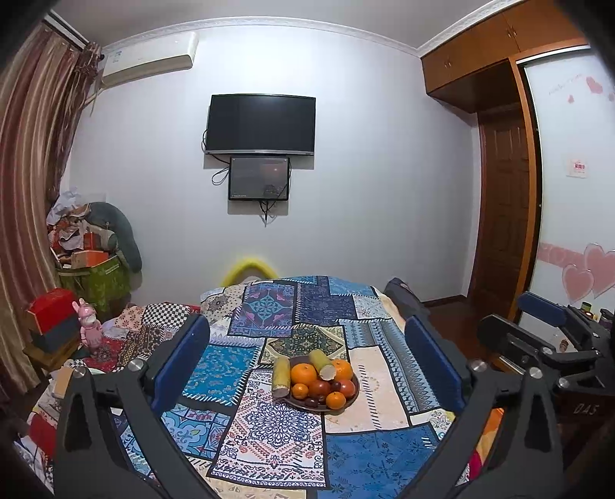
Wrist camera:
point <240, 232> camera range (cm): 157
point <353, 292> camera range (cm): 89
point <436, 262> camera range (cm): 197
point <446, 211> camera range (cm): 188
